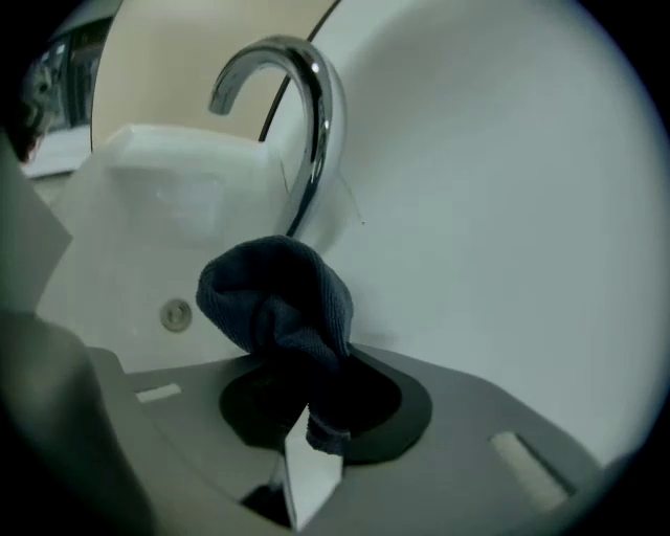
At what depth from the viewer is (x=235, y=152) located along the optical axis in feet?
1.133

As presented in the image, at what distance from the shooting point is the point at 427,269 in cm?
10.1

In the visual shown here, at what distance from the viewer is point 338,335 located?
0.087 meters

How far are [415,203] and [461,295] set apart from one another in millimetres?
74

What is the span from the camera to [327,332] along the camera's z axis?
87 mm

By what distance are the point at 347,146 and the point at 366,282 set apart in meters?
0.170

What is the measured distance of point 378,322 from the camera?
13.0 cm

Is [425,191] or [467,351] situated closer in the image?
[467,351]

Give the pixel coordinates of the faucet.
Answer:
(309, 114)

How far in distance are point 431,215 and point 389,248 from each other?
4.2 cm

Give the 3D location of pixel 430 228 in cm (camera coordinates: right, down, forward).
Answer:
(7.2, -2.6, 10.0)

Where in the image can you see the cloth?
(277, 305)

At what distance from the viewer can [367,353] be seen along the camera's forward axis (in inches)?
3.31

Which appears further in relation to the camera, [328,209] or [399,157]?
[328,209]

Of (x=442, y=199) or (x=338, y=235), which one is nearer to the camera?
(x=442, y=199)

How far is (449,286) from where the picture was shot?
8.8cm

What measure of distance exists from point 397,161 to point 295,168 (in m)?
0.243

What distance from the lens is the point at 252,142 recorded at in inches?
15.74

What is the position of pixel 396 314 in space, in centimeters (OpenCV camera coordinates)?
(5.3, 4.0, 11.8)
